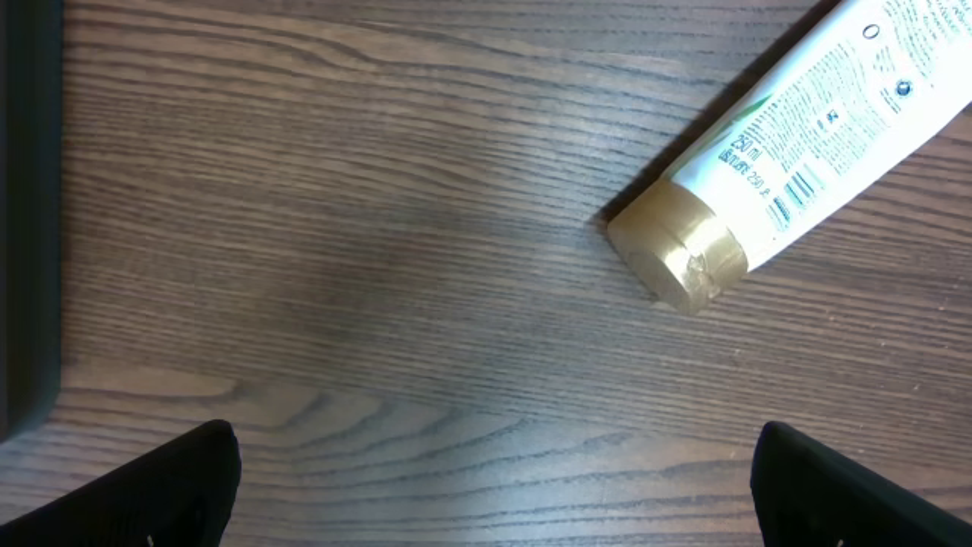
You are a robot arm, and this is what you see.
Prompt: Using a camera-centered coordinate system with x right, y down, z forward, where is the barcode, in mm?
Response: (109, -29, 171)

